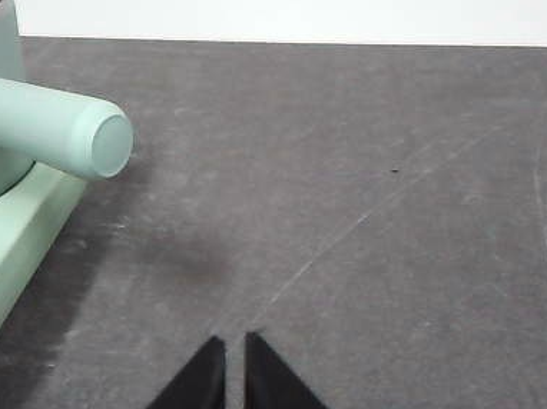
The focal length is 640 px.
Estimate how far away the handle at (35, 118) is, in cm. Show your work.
True size ~ 2.7 cm
Edges: (24, 152), (45, 89)
Apparent size = sqrt((45 - 24)**2 + (152 - 89)**2) = 66 px
Depth = focal length * true size / apparent size = 640 * 2.7 / 66 = 26.2 cm
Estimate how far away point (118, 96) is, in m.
0.589
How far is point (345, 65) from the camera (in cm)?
66.0
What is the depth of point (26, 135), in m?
0.253
